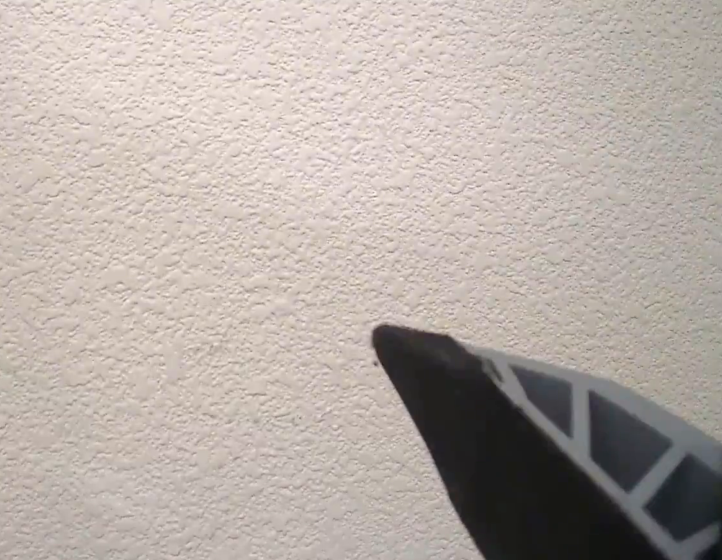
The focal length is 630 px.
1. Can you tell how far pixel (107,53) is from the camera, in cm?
24.2 cm
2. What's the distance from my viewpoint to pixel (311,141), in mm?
269 mm
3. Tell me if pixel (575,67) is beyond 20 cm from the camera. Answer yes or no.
yes
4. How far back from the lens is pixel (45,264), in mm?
245 mm
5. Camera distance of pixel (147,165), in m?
0.252 m
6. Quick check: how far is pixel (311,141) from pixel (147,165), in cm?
7.2 cm
